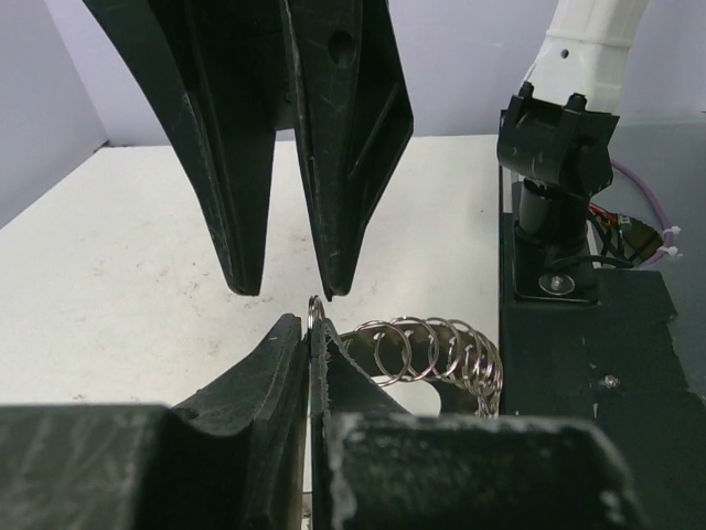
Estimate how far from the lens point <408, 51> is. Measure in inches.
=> Its depth is about 27.8 inches.
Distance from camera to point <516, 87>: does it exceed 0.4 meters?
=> yes
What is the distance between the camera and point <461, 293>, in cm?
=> Roughly 46.2 centimeters from the viewpoint.
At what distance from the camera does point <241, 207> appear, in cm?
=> Around 16.9 centimeters.
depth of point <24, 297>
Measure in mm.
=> 543 millimeters.
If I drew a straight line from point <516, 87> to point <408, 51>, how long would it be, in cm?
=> Around 16.7 centimeters.
